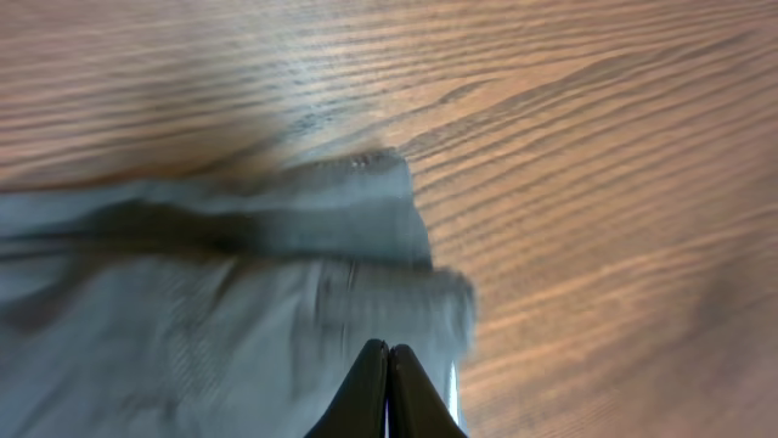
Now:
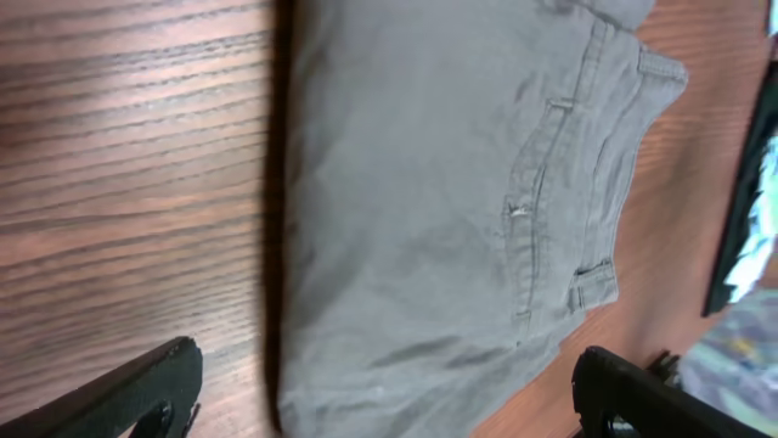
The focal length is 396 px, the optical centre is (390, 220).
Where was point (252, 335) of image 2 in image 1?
out of view
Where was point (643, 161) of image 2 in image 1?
[594, 331]
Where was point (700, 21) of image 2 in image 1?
[669, 108]
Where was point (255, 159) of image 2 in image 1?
out of view
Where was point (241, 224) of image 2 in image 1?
out of view
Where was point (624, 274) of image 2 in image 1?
out of view
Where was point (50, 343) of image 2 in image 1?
out of view
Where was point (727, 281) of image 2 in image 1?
out of view
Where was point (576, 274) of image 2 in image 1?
out of view
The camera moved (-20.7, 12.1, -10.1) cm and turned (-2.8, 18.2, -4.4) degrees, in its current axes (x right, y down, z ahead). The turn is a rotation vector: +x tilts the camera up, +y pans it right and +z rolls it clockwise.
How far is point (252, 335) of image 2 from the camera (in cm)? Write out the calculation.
In image 1: out of view, so can't triangulate
Estimated depth ≈ 18.3 cm
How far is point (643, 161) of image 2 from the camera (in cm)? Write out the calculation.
In image 1: (594, 331)
Lens distortion: small
With the camera's turn undone = (594, 331) rotated by (2.8, -18.2, 4.4) degrees = (445, 310)
Parallax in x = 445 - 643 = -198 px
Pixels from centre = 445 - 390 = 55 px
Depth = (focal length · move right - pixels from centre · move ahead) / parallax = (396 · (-20.7) - 55 · (-10.1)) / (-198) = (-8197.2 - (-555.5)) / (-198) = -7641.7 / (-198) = 38.6 cm
